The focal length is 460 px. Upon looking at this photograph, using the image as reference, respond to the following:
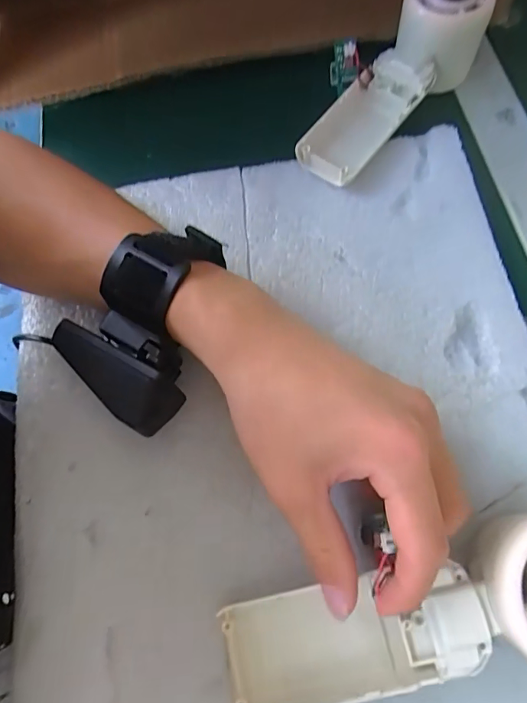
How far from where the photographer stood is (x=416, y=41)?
0.285 m

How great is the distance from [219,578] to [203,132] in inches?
13.95

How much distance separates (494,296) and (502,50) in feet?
0.760

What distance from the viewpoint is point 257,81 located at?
1.150 feet

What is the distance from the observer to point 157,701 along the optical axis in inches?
7.88

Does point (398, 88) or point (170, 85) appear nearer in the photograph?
point (398, 88)

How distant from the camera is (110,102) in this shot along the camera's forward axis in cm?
36.2

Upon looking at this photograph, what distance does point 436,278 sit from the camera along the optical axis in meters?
0.262

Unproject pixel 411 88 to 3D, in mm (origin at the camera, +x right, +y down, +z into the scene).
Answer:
(97, -172, 292)

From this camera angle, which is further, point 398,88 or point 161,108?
point 161,108

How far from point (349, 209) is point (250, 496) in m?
0.177

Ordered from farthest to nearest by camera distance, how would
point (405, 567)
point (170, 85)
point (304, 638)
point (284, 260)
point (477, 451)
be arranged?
point (170, 85)
point (284, 260)
point (477, 451)
point (304, 638)
point (405, 567)

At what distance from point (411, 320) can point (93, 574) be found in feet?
0.678

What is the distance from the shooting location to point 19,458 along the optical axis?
0.805ft

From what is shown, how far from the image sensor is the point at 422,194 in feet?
0.912

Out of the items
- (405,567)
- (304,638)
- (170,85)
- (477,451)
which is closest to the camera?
(405,567)

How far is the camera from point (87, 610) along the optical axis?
0.213 metres

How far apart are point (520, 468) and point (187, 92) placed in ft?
1.114

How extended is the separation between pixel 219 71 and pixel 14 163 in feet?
0.565

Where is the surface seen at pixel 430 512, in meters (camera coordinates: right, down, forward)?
(0.060, 0.058, 0.164)

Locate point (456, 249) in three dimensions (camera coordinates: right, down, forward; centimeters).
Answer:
(11.4, -6.0, 26.5)

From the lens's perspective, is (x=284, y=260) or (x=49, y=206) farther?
(x=284, y=260)

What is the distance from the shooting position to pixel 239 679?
0.196 metres
